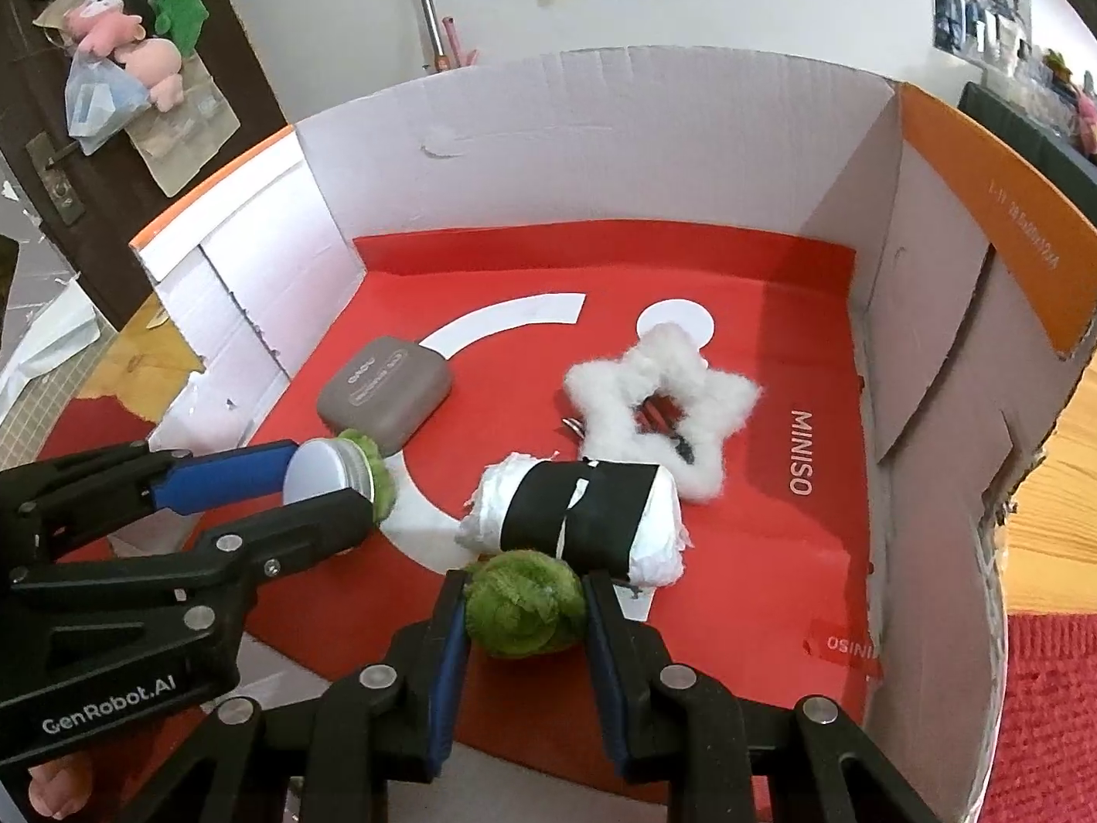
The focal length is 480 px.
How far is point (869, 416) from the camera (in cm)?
13.8
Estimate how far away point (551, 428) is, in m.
0.170
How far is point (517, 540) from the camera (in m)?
0.131
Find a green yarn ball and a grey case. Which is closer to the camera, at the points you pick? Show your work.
Green yarn ball: at (525, 597), depth ~ 10.4 cm
Grey case: at (383, 394), depth ~ 17.3 cm
Compare the depths: 10.4 < 17.3
Closer: green yarn ball
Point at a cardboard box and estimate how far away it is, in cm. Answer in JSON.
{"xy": [757, 157], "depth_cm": 13.8}
